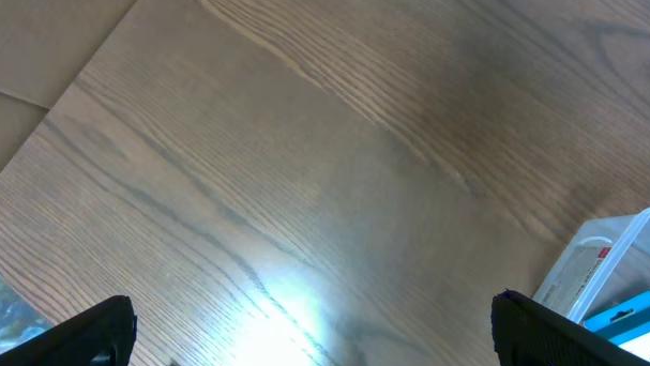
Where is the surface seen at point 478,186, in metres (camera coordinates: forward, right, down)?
(0.417, 0.184, 0.005)

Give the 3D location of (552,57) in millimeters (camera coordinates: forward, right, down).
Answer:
(429, 281, -156)

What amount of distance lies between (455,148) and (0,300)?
0.618 metres

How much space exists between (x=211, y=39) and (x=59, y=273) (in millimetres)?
369

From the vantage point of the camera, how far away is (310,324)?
0.414m

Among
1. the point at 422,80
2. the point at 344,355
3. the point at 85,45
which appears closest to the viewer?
the point at 344,355

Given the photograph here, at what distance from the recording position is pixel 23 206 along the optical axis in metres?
0.463

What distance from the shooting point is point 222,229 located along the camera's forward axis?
436 mm

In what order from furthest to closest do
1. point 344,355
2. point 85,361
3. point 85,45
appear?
point 85,45 > point 344,355 > point 85,361

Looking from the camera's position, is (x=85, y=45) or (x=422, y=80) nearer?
(x=422, y=80)

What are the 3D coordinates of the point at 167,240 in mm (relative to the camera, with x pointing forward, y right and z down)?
(441, -201, 73)

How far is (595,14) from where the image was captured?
43.1 centimetres

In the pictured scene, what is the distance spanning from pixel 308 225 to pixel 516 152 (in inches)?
10.49

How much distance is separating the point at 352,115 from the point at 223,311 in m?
0.292

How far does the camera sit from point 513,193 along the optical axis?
1.354 feet

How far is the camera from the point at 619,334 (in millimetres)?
361

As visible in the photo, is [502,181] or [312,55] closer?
[502,181]

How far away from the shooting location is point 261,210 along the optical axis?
0.435 meters

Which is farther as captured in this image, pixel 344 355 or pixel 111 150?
pixel 111 150

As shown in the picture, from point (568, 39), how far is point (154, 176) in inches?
21.72

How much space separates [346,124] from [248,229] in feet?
0.588

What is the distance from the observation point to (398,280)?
1.350 feet

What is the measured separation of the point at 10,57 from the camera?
1.599 ft
